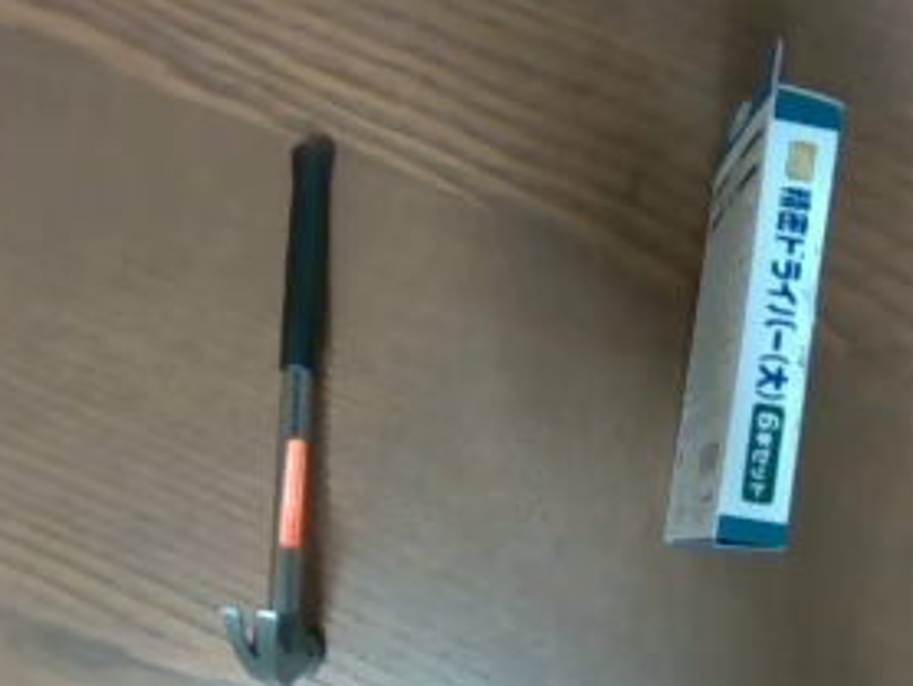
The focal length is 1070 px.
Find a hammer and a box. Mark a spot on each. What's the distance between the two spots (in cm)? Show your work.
Hammer: at (274, 641), depth ~ 32.3 cm
Box: at (773, 198), depth ~ 30.6 cm
Offset in the image plane ~ 19.6 cm
Depth offset = 32.3 - 30.6 = 1.7 cm
Total distance = sqrt(offset in the image plane**2 + depth offset**2) = sqrt(19.6**2 + 1.7**2) = 19.7 cm
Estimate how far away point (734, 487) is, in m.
0.299
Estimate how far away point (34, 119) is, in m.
0.379
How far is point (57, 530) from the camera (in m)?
0.368
